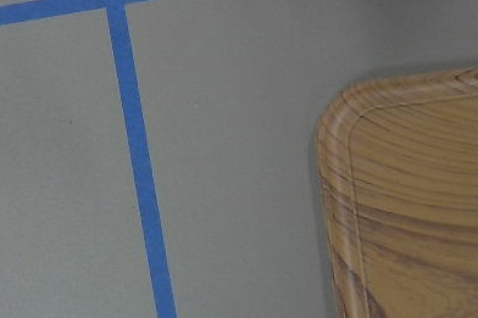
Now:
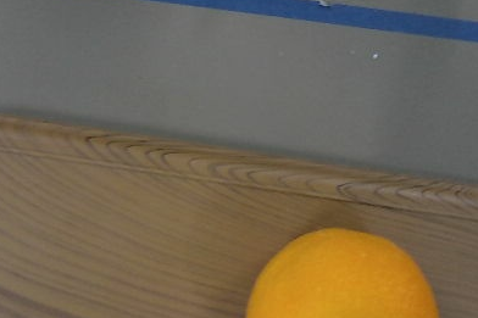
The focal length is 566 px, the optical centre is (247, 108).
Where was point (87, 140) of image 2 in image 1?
[457, 79]
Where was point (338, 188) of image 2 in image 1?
out of view
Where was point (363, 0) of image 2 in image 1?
out of view
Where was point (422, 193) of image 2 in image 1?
out of view
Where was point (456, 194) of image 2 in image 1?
out of view
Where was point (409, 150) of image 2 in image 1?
out of view
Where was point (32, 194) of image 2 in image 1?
[426, 136]
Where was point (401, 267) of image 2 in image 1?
out of view
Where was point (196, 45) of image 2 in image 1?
out of view
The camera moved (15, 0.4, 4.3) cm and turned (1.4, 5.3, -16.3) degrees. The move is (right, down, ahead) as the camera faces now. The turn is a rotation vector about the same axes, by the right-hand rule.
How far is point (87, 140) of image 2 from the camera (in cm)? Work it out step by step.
Match in image 1: (457, 79)
Lens distortion: small
Without the rotation = (457, 79) rotated by (-1.4, -5.3, 16.3) degrees = (398, 144)
Disparity in x = 398 - 87 = 311 px
Pixels from centre = 398 - 247 = 151 px
Depth = (focal length · move right - pixels from centre · move ahead) / disparity = (566 · 15 - 151 · 4.3) / 311 = (8490 - 649.3) / 311 = 7840.7 / 311 = 25.2 cm
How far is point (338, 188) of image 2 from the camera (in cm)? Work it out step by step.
Match in image 1: out of view, so can't triangulate
Depth ≈ 25.9 cm
